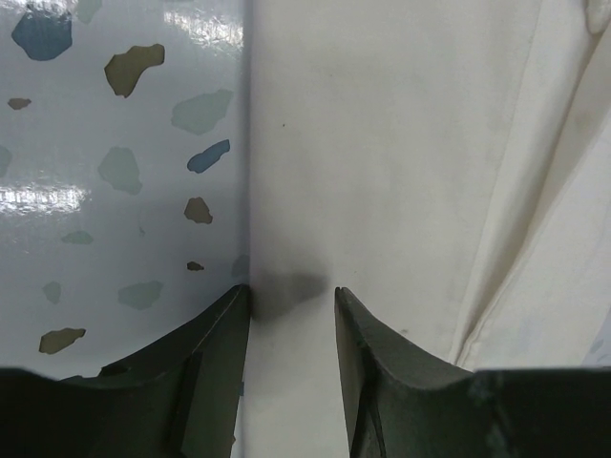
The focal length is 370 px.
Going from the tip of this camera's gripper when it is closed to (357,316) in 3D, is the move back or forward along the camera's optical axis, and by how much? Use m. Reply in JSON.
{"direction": "back", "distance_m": 0.041}

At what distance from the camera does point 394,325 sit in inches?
7.54

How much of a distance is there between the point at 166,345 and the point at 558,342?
0.28 meters

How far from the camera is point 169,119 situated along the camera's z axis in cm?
11.7

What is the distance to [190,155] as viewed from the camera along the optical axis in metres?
0.12

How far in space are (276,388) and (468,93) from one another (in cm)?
16.0

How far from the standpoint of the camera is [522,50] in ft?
0.52

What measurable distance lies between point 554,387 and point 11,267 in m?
0.14

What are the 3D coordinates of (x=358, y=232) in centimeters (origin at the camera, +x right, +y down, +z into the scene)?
(2.0, 0.0, 16.3)

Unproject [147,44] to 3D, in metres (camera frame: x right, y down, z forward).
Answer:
(-0.048, -0.055, 0.107)

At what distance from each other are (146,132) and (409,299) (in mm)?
141

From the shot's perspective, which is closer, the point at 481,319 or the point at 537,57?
the point at 537,57

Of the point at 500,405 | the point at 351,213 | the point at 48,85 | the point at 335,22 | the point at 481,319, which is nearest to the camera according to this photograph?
the point at 500,405

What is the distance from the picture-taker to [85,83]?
105 millimetres

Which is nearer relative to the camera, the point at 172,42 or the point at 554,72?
the point at 172,42

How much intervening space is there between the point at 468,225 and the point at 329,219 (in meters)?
0.07

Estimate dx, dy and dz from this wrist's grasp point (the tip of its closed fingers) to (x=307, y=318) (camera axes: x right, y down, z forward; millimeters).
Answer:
(6, 15, 22)

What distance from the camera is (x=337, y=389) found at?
19.6 centimetres

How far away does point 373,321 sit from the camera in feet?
0.34

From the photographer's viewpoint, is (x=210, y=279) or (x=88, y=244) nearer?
(x=88, y=244)

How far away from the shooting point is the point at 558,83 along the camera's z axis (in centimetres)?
17.3

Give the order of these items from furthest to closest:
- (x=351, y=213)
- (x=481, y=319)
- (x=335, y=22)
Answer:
(x=481, y=319), (x=351, y=213), (x=335, y=22)

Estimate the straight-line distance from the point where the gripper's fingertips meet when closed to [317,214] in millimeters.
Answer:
34

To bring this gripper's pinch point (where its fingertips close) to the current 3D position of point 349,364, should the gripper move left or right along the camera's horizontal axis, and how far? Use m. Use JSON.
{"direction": "right", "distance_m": 0.018}

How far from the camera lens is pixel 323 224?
0.508ft

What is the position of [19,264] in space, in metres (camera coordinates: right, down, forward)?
(-0.092, 0.010, 0.116)

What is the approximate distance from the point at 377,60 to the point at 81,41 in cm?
9.4
